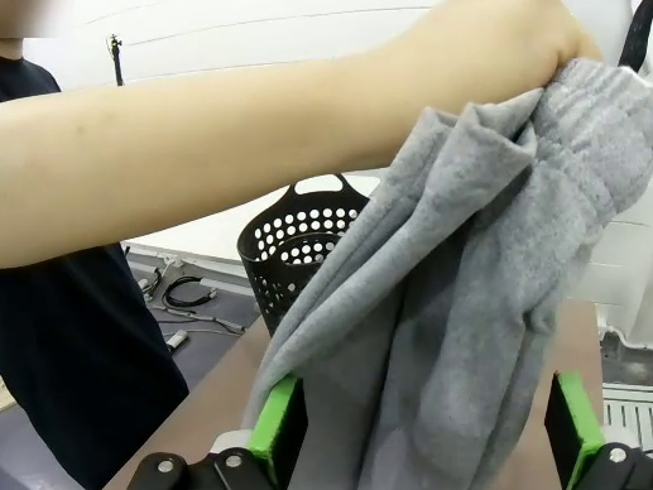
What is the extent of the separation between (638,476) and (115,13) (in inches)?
105.15

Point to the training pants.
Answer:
(476,304)

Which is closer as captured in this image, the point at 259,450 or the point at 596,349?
the point at 259,450

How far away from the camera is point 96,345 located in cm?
54.9

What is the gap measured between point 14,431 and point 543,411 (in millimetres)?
2039

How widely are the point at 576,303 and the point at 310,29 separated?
1.509m

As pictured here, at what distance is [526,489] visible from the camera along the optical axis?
45.3 centimetres

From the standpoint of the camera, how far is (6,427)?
1566 mm

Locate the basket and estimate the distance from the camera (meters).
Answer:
(306,248), 0.763 meters

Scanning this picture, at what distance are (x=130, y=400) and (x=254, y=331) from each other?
0.810 ft

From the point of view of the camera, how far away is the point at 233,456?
0.306 ft

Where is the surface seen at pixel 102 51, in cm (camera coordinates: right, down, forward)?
(-127.7, -108.2, 220.9)

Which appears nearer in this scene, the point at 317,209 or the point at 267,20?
the point at 317,209

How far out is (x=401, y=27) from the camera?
1.613 m

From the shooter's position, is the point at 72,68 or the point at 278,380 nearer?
the point at 278,380

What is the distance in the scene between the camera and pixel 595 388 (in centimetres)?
57.8

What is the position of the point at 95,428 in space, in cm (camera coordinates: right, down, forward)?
(-32.2, 25.4, 54.3)

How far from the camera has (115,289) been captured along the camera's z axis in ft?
1.996

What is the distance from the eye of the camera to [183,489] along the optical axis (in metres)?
0.087
